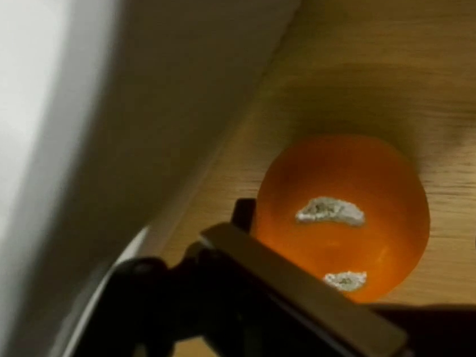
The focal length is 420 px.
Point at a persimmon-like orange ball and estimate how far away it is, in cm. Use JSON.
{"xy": [342, 221], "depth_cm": 15.8}
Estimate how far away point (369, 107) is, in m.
0.195
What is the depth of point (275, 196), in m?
0.167
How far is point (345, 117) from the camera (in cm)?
20.0
